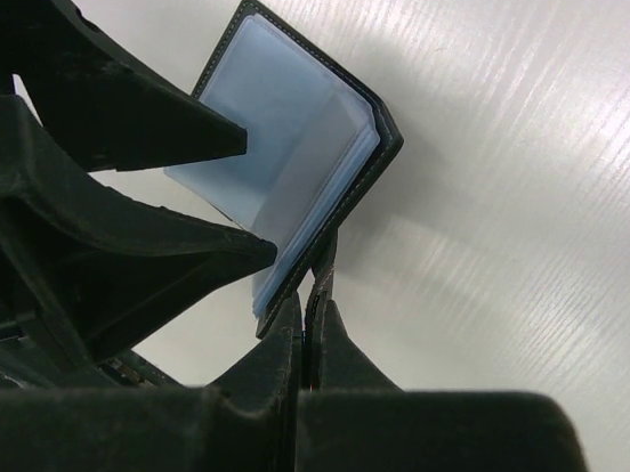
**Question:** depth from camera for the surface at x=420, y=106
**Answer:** The surface at x=420, y=106 sits about 21.0 cm away.

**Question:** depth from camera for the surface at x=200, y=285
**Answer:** The surface at x=200, y=285 sits about 16.8 cm away.

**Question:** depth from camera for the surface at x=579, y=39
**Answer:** The surface at x=579, y=39 sits about 18.1 cm away.

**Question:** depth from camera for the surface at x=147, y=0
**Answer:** The surface at x=147, y=0 sits about 25.0 cm away.

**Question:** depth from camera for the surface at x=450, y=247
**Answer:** The surface at x=450, y=247 sits about 21.9 cm away.

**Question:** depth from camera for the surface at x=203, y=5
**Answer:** The surface at x=203, y=5 sits about 23.9 cm away.

